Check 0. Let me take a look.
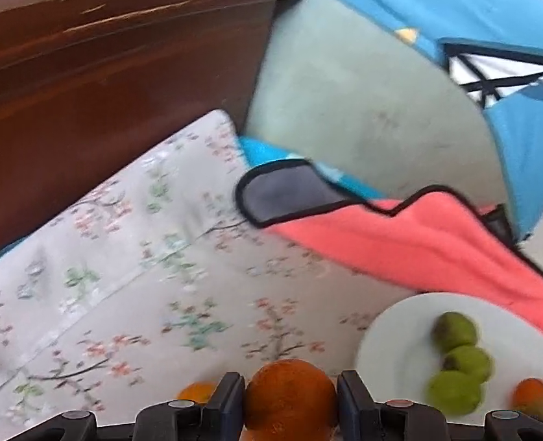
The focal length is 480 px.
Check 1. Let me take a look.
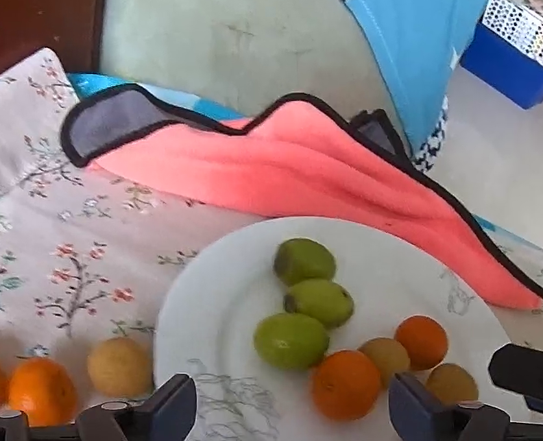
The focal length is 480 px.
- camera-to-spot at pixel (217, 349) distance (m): 0.23
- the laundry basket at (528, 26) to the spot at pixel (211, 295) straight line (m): 1.64
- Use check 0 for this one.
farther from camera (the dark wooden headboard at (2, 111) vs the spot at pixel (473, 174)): spot at pixel (473, 174)
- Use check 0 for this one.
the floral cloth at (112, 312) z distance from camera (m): 0.28
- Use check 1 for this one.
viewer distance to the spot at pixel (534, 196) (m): 1.14
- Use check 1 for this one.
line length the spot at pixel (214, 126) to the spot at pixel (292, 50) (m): 0.09
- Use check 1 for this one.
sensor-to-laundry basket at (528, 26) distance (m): 1.41
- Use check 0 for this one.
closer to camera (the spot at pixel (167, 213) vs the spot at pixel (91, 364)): spot at pixel (91, 364)
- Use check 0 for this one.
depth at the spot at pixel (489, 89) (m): 0.38
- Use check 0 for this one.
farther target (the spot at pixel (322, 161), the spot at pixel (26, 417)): spot at pixel (322, 161)
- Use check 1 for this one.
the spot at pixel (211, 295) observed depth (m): 0.25
